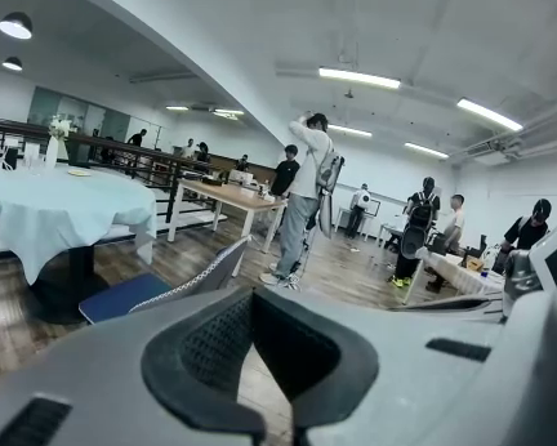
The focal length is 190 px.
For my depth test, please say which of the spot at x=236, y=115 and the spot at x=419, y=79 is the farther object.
spot at x=236, y=115
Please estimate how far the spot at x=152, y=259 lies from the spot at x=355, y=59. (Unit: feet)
12.2
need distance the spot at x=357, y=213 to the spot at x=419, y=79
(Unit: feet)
11.6
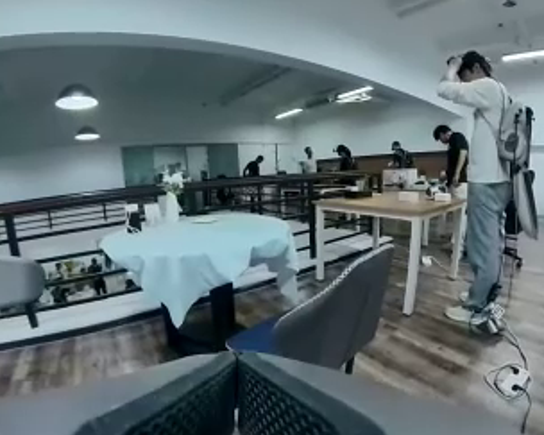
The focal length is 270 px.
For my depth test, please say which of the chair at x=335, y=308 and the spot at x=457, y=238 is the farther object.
spot at x=457, y=238
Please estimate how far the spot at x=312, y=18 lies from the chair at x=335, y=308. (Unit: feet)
10.4
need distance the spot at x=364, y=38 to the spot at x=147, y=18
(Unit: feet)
9.2
